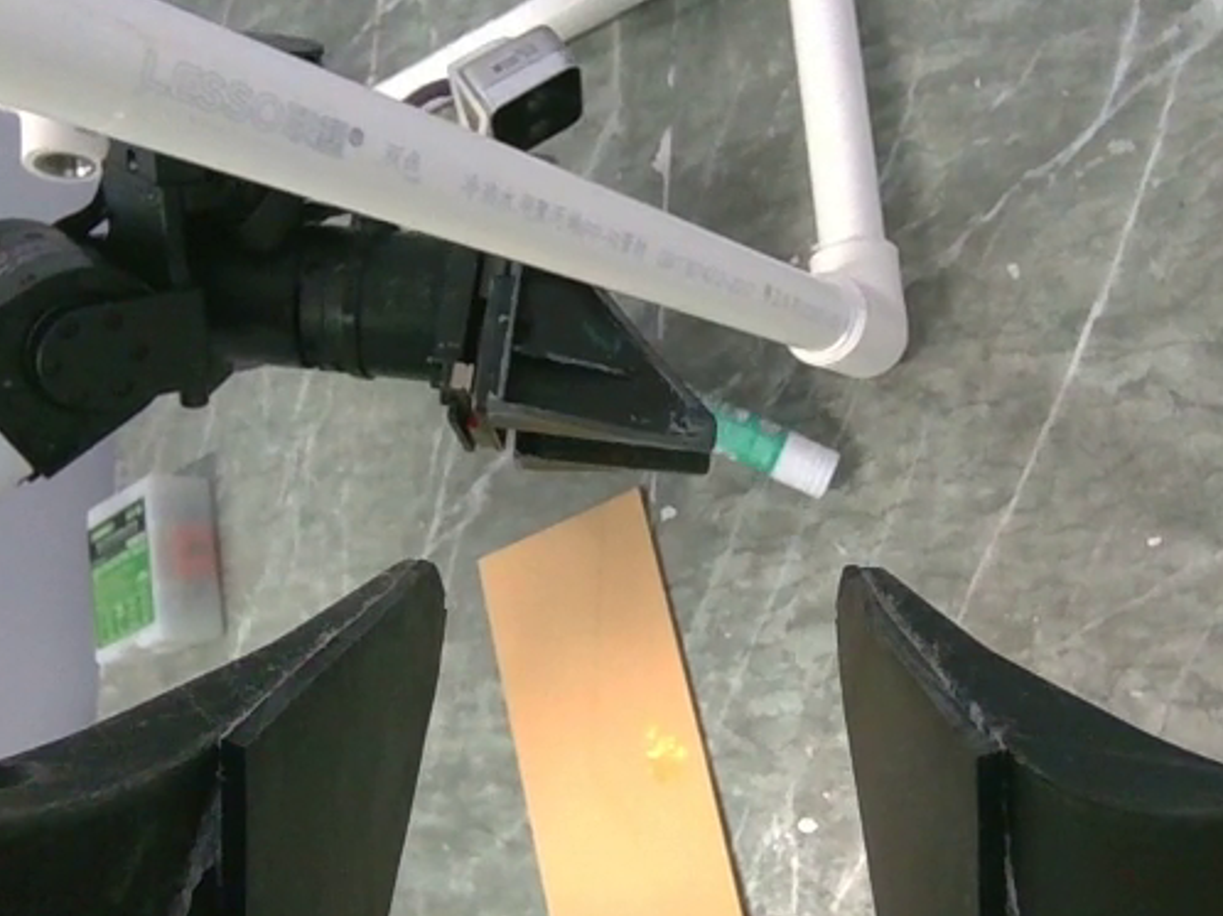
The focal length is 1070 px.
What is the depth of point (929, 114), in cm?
41.4
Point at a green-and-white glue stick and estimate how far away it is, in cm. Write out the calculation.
Pixel: (752, 443)
Endpoints: (717, 426), (831, 478)
Size in pixels = √((831 − 717)² + (478 − 426)²) = 125 px
True size ≈ 4.8 cm
Depth = focal length × true size ÷ size in pixels = 1070 × 4.8 ÷ 125 = 41.1 cm
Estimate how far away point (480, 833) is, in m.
0.527
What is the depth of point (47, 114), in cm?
17.7
